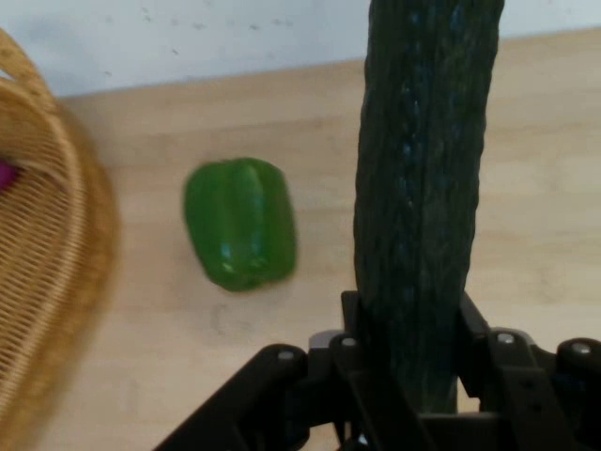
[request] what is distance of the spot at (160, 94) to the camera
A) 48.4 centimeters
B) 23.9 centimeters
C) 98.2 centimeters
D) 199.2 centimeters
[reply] A)
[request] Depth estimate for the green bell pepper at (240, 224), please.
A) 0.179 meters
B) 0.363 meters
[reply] B)
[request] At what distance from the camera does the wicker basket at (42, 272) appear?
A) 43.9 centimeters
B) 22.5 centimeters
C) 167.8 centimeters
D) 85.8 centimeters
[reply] A)
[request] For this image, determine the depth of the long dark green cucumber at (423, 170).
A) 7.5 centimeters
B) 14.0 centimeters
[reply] B)
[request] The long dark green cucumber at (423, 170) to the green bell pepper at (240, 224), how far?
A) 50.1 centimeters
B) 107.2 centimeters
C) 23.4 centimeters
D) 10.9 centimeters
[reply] C)
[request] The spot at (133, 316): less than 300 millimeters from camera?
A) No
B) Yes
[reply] A)
